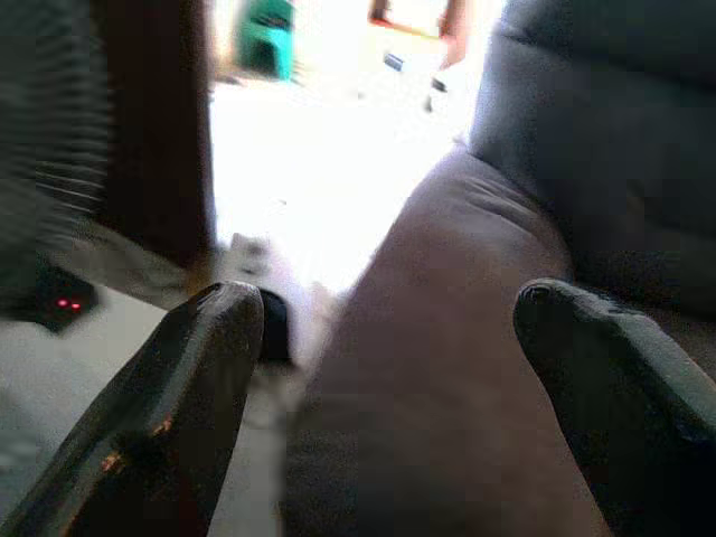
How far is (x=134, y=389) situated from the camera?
0.204 ft

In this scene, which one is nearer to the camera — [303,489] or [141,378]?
[141,378]

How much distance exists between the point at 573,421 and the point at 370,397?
23.6 centimetres

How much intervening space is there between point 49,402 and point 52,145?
0.957 ft

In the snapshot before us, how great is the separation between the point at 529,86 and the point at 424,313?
423 mm

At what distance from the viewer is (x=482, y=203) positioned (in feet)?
1.90

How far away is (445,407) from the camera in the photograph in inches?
12.19

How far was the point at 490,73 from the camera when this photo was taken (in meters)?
0.66

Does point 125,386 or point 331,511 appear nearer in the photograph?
point 125,386

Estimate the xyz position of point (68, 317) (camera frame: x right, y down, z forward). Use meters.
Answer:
(-0.386, 0.067, 0.596)

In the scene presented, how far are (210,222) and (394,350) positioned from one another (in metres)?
0.77

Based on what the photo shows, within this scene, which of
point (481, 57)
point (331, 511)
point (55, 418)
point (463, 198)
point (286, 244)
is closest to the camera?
point (331, 511)

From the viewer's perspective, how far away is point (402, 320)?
0.37m

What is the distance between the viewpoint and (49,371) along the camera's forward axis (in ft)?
1.63

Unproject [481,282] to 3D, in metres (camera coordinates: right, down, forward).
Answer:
(0.113, 0.015, 0.425)

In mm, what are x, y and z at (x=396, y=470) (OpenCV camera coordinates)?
(22, 125, 278)

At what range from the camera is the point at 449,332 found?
0.36 meters

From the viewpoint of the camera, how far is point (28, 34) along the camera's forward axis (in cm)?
27.8

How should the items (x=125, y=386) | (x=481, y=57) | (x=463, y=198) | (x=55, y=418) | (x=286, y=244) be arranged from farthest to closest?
(x=286, y=244), (x=481, y=57), (x=463, y=198), (x=55, y=418), (x=125, y=386)

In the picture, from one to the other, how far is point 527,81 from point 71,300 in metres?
0.69

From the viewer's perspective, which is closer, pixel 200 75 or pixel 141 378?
pixel 141 378

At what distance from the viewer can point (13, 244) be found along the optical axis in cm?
32.2

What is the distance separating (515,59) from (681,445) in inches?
26.83
